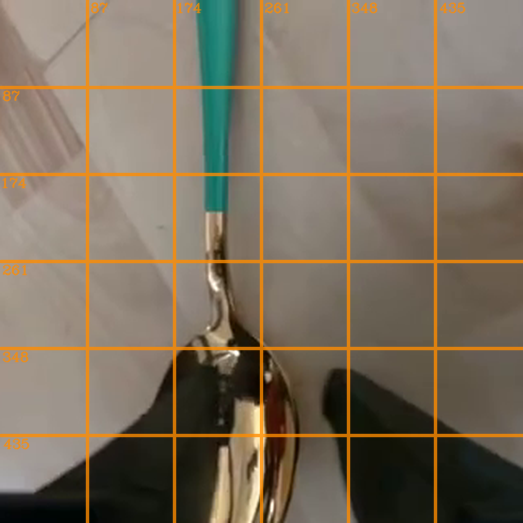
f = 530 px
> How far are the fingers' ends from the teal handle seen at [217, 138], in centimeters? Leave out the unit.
5.2
